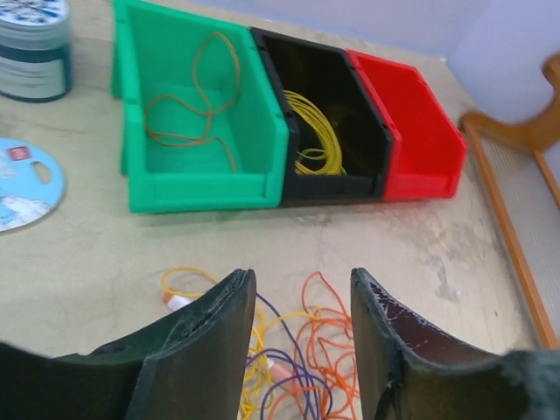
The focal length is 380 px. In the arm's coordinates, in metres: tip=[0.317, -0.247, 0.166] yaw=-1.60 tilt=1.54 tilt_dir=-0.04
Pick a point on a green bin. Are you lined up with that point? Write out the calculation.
Green bin: at (207, 188)
Spot straight below the gripper: (212, 384)
Offset right in the picture ≈ -0.038 m
Offset up in the picture ≈ 0.128 m
Picture right, in the arm's axes = (cos(yaw), sin(yaw)) = (cos(-1.60), sin(-1.60)) = (-0.029, -1.000)
Picture up, in the arm's axes = (-sin(yaw), cos(yaw)) = (1.000, -0.029)
Move = offset right * picture right + offset up * picture up = -0.038 * (-0.029, -1.000) + 0.128 * (1.000, -0.029) = (0.129, 0.034) m
Target = tip + move = (0.317, -0.247) + (0.129, 0.034) = (0.446, -0.213) m
Distance to move = sqrt(0.129^2 + 0.034^2) = 0.133 m
Lined up (within 0.02 m)? 0.133 >= 0.02, so no
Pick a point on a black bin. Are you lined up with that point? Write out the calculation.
Black bin: at (334, 185)
Spot straight below the gripper: (212, 384)
Offset right in the picture ≈ 0.073 m
Offset up in the picture ≈ 0.177 m
Picture right, in the arm's axes = (cos(yaw), sin(yaw)) = (cos(-1.60), sin(-1.60)) = (-0.029, -1.000)
Picture up, in the arm's axes = (-sin(yaw), cos(yaw)) = (1.000, -0.029)
Move = offset right * picture right + offset up * picture up = 0.073 * (-0.029, -1.000) + 0.177 * (1.000, -0.029) = (0.175, -0.078) m
Target = tip + move = (0.317, -0.247) + (0.175, -0.078) = (0.492, -0.325) m
Distance to move = sqrt(0.175^2 + (-0.078)^2) = 0.192 m
Lined up (within 0.02 m)? 0.192 >= 0.02, so no
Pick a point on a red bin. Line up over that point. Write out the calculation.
Red bin: at (422, 149)
Spot straight below the gripper: (212, 384)
Offset right in the picture ≈ 0.205 m
Offset up in the picture ≈ 0.304 m
Picture right, in the arm's axes = (cos(yaw), sin(yaw)) = (cos(-1.60), sin(-1.60)) = (-0.029, -1.000)
Picture up, in the arm's axes = (-sin(yaw), cos(yaw)) = (1.000, -0.029)
Move = offset right * picture right + offset up * picture up = 0.205 * (-0.029, -1.000) + 0.304 * (1.000, -0.029) = (0.298, -0.214) m
Target = tip + move = (0.317, -0.247) + (0.298, -0.214) = (0.615, -0.461) m
Distance to move = sqrt(0.298^2 + (-0.214)^2) = 0.367 m
Lined up to begin with (within 0.02 m)? 0.367 >= 0.02, so no
